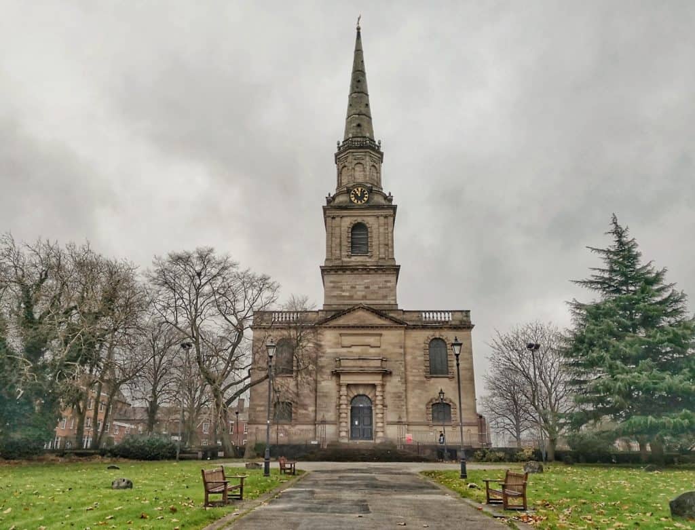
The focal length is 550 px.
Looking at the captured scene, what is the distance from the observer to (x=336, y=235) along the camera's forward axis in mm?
48781

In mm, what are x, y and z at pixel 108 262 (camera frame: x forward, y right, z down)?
(32562, -14239, -121)

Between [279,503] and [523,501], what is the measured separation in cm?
577

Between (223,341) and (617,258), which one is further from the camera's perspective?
(223,341)

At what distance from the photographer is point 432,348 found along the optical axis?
148ft

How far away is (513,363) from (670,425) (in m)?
16.5

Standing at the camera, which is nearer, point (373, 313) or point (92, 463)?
point (92, 463)

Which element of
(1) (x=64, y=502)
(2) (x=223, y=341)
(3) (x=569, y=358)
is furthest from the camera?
(2) (x=223, y=341)

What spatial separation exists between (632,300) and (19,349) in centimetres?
3366

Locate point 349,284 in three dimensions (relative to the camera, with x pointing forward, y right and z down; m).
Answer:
(47.28, 0.15, 1.70)

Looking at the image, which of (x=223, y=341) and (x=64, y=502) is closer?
(x=64, y=502)

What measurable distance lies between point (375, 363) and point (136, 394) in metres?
21.6

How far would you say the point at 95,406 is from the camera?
40312 mm

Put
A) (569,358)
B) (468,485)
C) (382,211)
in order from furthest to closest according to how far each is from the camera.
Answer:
(382,211)
(569,358)
(468,485)

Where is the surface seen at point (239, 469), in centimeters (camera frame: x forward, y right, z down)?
(2308, -457, 865)

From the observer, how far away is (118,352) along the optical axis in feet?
105

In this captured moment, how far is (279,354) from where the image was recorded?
44625 mm

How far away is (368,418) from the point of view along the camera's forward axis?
43031 mm

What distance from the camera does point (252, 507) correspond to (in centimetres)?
1246

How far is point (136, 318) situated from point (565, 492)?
24745 millimetres

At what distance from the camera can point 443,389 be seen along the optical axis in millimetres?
43500

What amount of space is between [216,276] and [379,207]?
17895 mm

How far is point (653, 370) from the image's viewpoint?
29.0 metres
